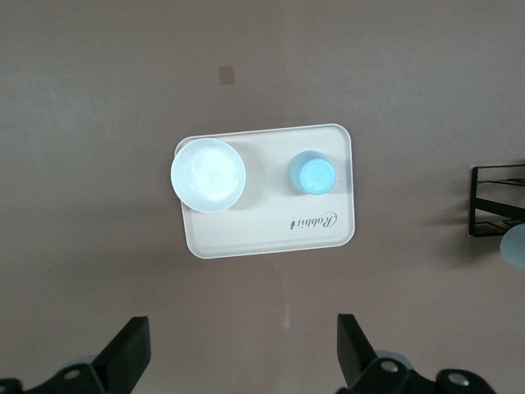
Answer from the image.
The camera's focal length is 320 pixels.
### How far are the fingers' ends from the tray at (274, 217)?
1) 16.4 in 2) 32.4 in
1) 16.4 in

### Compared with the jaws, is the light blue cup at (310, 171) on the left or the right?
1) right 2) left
1) right

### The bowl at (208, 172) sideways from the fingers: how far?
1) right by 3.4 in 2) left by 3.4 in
2) left by 3.4 in

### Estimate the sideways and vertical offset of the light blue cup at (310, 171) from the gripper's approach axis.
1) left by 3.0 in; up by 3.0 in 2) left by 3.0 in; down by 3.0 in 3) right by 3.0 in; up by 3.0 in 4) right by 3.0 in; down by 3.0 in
3) right by 3.0 in; up by 3.0 in

